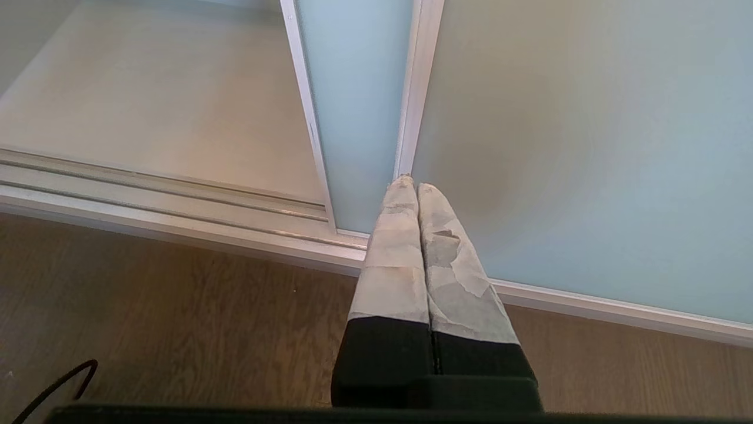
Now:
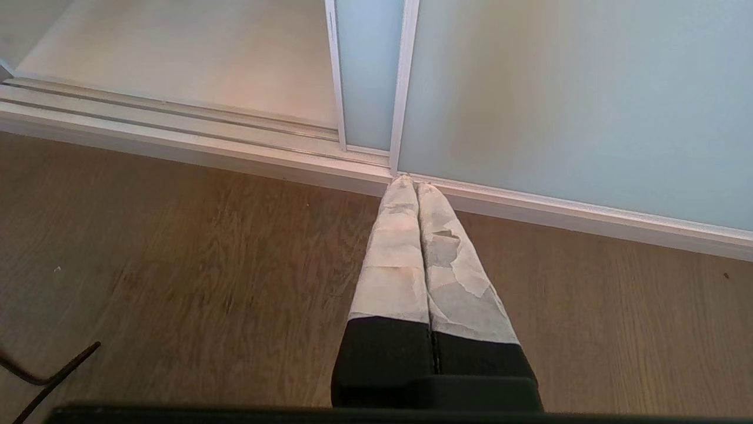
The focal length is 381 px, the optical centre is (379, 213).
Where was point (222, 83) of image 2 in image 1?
[198, 152]
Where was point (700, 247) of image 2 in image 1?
[734, 338]
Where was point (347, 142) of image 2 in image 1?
[337, 225]
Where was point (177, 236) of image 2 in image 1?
[147, 331]
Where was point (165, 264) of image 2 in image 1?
[133, 365]
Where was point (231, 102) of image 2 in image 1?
[208, 175]
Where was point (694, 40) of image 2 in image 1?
out of view
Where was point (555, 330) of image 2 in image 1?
out of view
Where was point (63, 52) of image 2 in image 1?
[22, 115]
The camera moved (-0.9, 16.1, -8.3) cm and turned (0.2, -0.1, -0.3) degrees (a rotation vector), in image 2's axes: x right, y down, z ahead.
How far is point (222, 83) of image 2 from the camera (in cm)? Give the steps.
Same point in image 1: (198, 152)
Lens distortion: small
Corrected for the turn = (198, 152) rotated by (-0.2, 0.1, 0.3) degrees = (199, 152)
Parallax in y = 152 - 83 = 69 px
Pixels from centre = 152 - 213 = -61 px
Depth = (focal length · move down - pixels from centre · move ahead) / parallax = (381 · 16.1 - (-61) · (-8.3)) / 69 = (6134.1 - 506.3) / 69 = 5627.8 / 69 = 81.6 cm
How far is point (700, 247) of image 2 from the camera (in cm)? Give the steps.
Same point in image 1: (734, 338)
Lens distortion: small
Corrected for the turn = (734, 338) rotated by (-0.2, 0.1, 0.3) degrees = (735, 342)
Parallax in y = 342 - 247 = 95 px
Pixels from centre = 342 - 213 = 129 px
Depth = (focal length · move down - pixels from centre · move ahead) / parallax = (381 · 16.1 - 129 · (-8.3)) / 95 = (6134.1 - (-1070.7)) / 95 = 7204.8 / 95 = 75.8 cm
